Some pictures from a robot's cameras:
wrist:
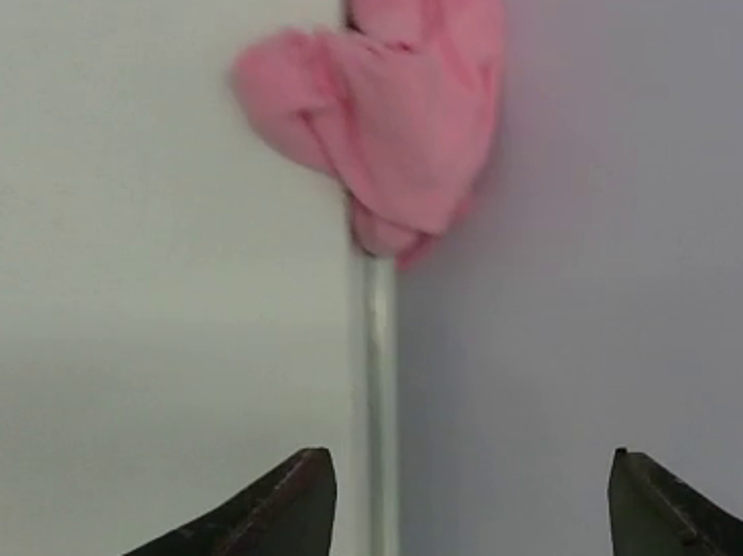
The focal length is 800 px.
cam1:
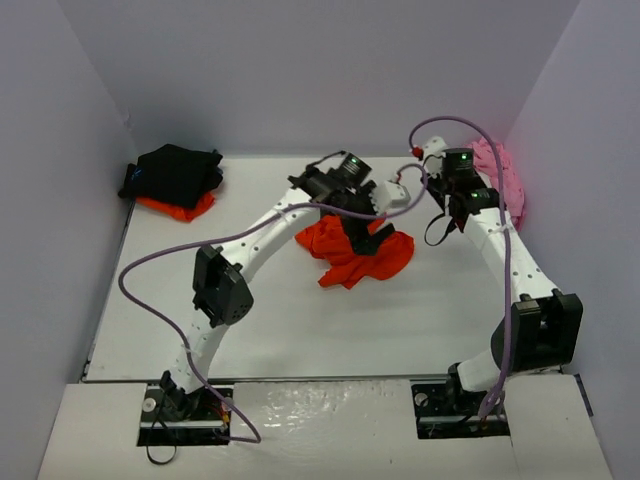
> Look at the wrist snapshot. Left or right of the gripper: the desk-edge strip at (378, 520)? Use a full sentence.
To grasp the desk-edge strip at (378, 520), the jaws have to slide left.
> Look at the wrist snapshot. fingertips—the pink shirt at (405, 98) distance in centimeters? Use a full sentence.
The separation between the fingertips and the pink shirt at (405, 98) measures 25.1 cm.
